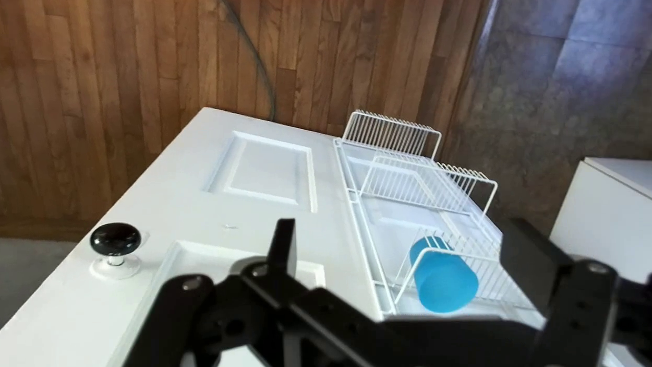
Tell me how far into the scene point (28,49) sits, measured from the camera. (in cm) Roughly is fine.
Close to 110 cm.

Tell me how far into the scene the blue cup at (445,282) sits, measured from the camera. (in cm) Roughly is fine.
Close to 47 cm.

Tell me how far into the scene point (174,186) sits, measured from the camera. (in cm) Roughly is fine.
Close to 70 cm.

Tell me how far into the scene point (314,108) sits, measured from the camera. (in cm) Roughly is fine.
Close to 122 cm.

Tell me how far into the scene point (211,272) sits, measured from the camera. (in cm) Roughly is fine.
Close to 52 cm.

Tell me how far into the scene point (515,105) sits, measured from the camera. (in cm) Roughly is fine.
Close to 124 cm.

